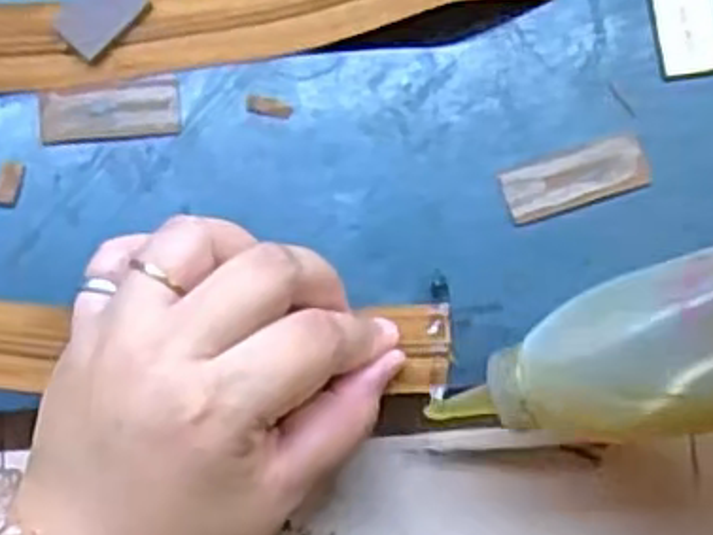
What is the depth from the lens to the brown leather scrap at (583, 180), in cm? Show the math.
Edge pixels: (504, 203), (645, 155)
Real size across the line of sight ~ 5.1 cm
Apparent size = sqrt((645 - 504)**2 + (203 - 155)**2) = 149 px
Focal length ~ 1090 px
Depth = focal length * real size / apparent size = 1090 * 5.1 / 149 = 37.3 cm
